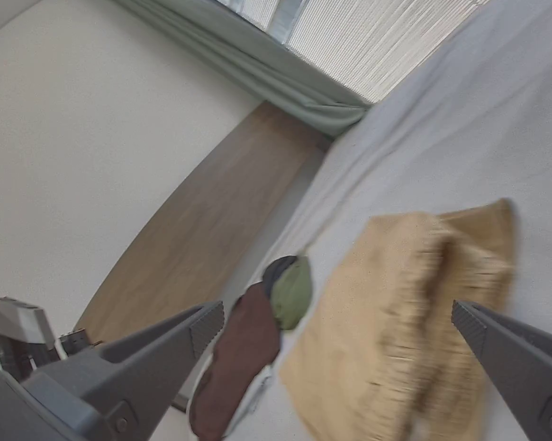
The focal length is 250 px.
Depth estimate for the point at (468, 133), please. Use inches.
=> roughly 9.5 in
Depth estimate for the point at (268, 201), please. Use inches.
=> roughly 45.3 in
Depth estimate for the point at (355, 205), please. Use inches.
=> roughly 19.0 in
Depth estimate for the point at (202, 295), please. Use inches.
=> roughly 38.1 in
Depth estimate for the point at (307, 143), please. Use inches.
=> roughly 50.5 in
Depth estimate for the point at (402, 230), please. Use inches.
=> roughly 8.0 in
